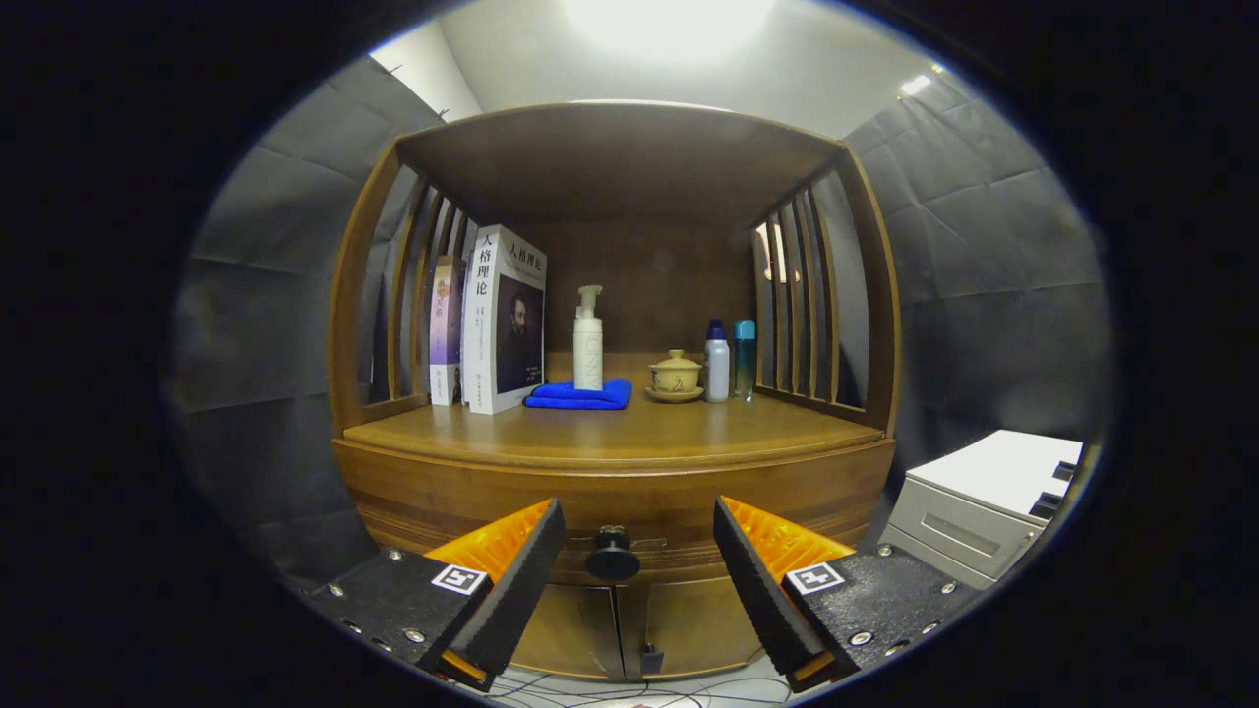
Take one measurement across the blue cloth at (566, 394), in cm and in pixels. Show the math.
Physical size ≈ 13.6 cm
Edge pixels: (531, 394), (630, 394)
Apparent size = 630 − 531 = 99 px
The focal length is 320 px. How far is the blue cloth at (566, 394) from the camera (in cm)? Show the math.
Depth = focal length × physical size ÷ apparent size = 320 × 13.6 ÷ 99 = 44.0 cm
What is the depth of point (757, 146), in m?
0.276
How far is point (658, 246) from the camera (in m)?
0.574
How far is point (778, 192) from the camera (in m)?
0.392
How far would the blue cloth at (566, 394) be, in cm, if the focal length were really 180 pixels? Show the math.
Depth = focal length × physical size ÷ apparent size = 180 × 13.6 ÷ 99 = 24.7 cm
